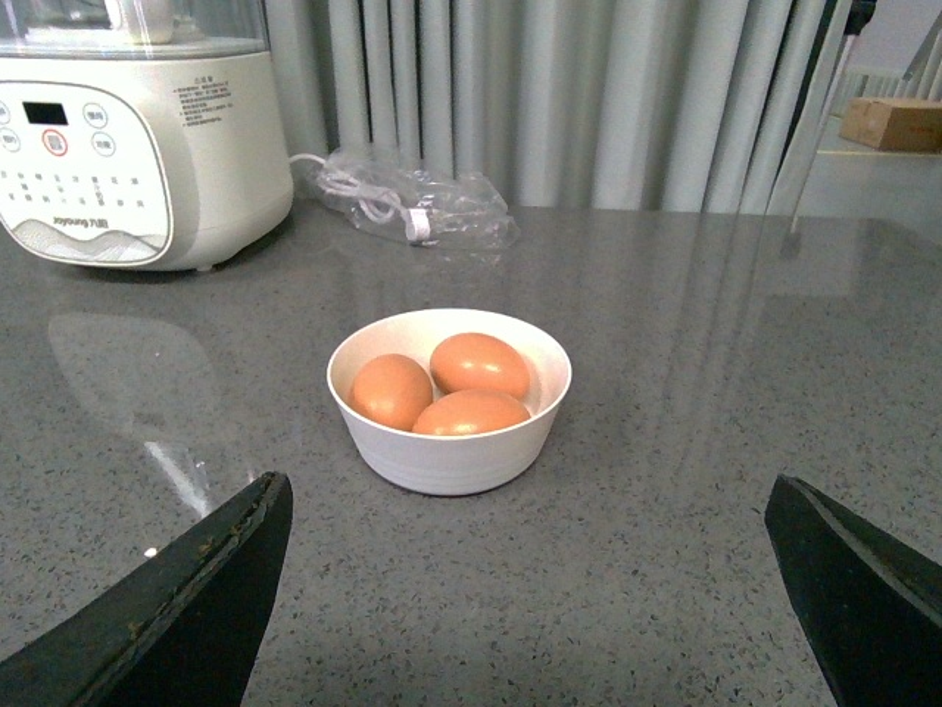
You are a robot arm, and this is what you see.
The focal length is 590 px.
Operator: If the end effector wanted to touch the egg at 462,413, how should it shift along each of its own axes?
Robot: left: 0.5 inches, then down: 3.2 inches, then forward: 5.4 inches
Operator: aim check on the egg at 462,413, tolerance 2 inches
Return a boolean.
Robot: false
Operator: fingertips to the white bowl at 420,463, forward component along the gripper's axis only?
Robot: 4.7 inches
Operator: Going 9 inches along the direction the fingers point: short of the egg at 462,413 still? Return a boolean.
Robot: false
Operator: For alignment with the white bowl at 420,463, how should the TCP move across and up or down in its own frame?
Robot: left: 1.2 inches, then down: 3.7 inches
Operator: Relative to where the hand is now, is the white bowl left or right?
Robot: left
